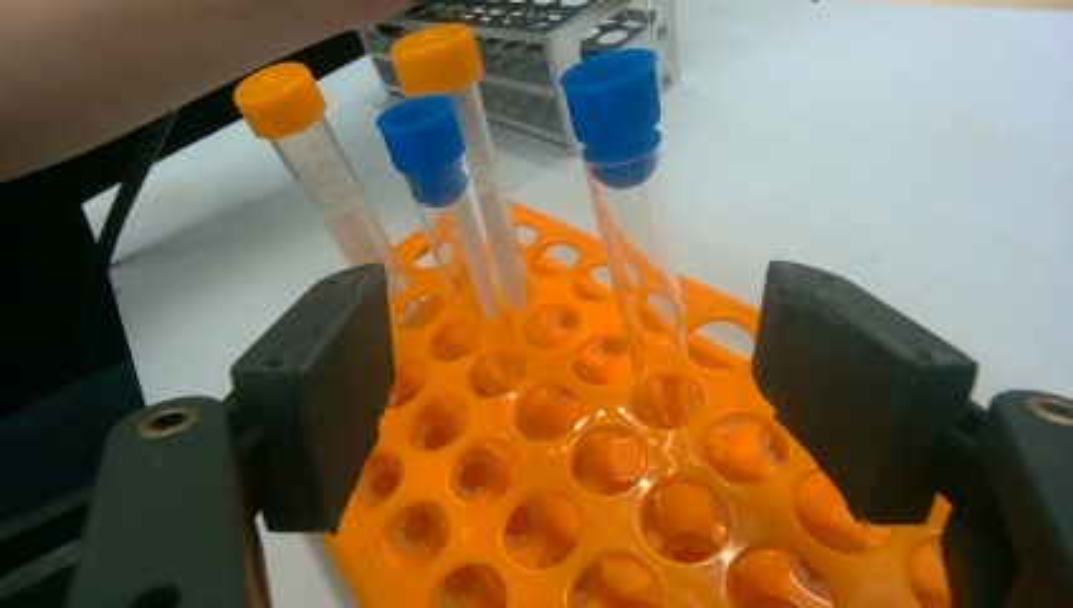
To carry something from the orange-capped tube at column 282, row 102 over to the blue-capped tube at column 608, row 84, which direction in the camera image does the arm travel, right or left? right
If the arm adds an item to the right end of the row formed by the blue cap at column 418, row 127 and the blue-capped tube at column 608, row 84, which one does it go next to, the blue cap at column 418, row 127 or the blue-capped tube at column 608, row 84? the blue-capped tube
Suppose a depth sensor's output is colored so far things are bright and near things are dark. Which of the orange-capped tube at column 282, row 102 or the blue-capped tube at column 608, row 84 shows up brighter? the orange-capped tube
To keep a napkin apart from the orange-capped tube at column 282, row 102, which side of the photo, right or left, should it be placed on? right
